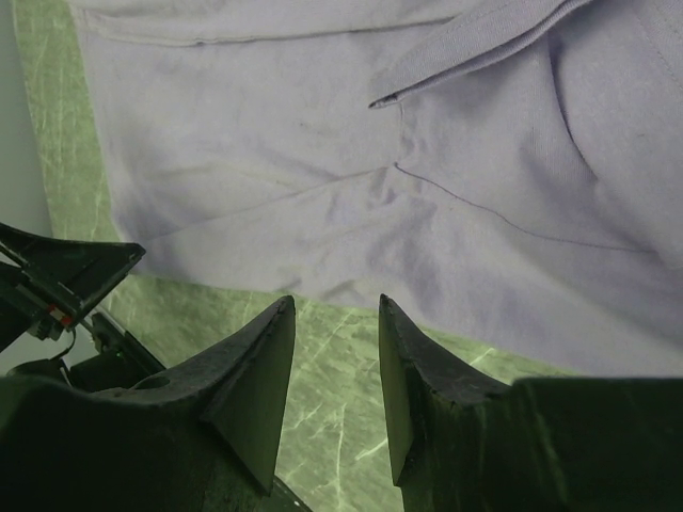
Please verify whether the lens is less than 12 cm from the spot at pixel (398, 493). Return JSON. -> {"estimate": true}
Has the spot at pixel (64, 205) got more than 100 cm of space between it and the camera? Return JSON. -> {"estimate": false}
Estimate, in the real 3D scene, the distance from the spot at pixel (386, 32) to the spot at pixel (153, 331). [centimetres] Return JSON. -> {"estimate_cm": 44.0}
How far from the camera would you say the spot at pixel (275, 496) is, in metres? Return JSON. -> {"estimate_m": 0.418}
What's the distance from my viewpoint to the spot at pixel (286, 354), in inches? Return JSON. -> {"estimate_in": 5.2}
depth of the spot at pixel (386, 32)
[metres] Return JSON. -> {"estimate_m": 0.211}
